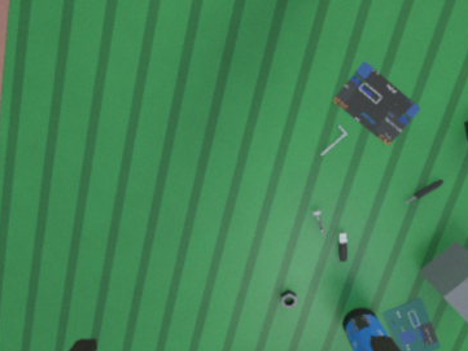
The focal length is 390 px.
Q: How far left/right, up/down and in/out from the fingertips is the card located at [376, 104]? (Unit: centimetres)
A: 16.2 cm right; 6.1 cm up; 30.8 cm forward.
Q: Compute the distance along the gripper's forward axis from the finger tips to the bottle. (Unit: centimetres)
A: About 24.9 cm.
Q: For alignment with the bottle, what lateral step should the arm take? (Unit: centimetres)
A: 14.9 cm right.
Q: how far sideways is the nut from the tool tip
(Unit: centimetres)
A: 6.6 cm right.
